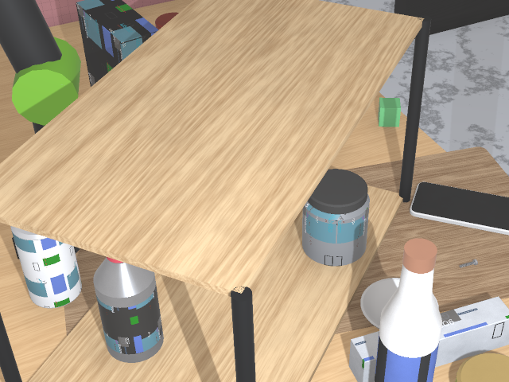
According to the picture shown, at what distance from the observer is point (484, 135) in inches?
110.30

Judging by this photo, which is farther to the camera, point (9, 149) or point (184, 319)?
point (9, 149)

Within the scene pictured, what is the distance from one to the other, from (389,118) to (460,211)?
23.8 cm

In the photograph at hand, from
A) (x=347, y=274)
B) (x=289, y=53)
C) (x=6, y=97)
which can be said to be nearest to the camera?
(x=289, y=53)

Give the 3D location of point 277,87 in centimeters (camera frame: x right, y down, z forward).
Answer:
(2.5, -11.2, 87.7)

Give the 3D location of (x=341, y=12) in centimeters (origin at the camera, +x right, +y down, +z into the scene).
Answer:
(10.9, -22.3, 101.5)

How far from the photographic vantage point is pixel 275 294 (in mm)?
1016

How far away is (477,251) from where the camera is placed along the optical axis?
3.538ft

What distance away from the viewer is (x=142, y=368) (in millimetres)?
929

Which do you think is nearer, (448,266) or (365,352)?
(365,352)

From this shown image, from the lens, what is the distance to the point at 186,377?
0.917 meters

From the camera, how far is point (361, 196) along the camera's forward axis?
3.280 feet

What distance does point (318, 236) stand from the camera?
40.28 inches

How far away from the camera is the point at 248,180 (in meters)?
0.748

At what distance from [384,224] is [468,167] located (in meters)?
0.199

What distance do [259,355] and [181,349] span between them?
92 millimetres

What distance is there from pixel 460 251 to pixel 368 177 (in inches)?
7.70
